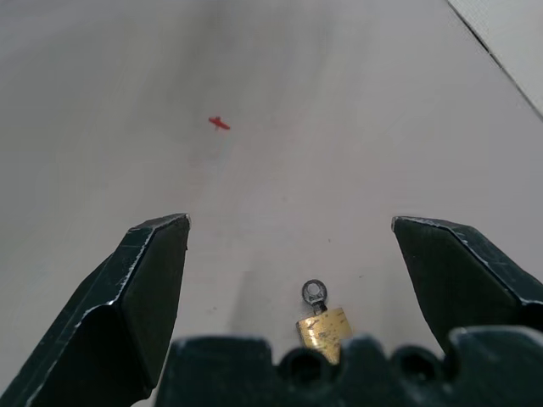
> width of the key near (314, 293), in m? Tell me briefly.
Looks like 0.012 meters.
